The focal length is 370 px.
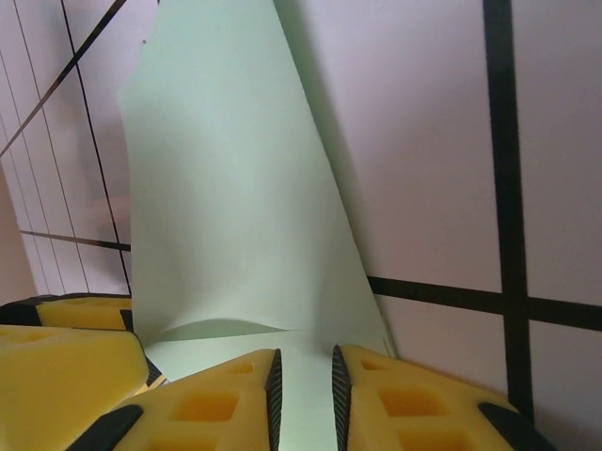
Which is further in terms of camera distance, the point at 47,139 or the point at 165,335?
the point at 47,139

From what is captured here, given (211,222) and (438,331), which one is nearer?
(438,331)

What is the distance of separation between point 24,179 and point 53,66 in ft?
0.713

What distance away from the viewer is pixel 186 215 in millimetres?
128

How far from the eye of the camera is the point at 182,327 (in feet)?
0.441

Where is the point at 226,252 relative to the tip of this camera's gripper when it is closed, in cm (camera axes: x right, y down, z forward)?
(-2.5, -2.7, 2.3)

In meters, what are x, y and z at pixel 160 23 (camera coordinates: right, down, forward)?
(-0.045, -0.067, 0.119)

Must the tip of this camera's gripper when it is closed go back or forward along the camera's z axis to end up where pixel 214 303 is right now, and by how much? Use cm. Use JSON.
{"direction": "forward", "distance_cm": 3.3}

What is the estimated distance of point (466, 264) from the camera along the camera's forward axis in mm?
67

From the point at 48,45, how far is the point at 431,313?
0.854 feet

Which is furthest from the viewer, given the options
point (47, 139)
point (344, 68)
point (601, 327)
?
point (47, 139)

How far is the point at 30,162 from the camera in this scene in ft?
1.118

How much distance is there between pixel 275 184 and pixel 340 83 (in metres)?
0.030

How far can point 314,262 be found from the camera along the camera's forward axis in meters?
0.091

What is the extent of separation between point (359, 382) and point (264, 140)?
0.060 meters

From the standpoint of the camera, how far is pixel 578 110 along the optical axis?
0.051 meters

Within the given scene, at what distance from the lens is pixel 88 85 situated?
18.4 centimetres

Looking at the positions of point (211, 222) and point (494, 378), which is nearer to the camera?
point (494, 378)

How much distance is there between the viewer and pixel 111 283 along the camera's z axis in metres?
0.235

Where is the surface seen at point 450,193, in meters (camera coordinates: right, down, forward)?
(0.027, -0.006, 0.066)

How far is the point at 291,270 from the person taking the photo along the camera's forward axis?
3.81 inches

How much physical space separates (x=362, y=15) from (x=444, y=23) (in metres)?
0.017

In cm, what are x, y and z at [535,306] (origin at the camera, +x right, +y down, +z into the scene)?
(3.8, 1.3, 6.0)

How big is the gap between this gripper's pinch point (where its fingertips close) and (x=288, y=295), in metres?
0.019

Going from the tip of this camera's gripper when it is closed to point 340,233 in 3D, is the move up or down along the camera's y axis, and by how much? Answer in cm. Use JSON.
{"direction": "up", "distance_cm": 3.4}

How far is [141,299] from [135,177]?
0.163 ft

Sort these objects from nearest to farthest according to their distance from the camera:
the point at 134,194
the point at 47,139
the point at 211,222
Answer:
1. the point at 211,222
2. the point at 134,194
3. the point at 47,139
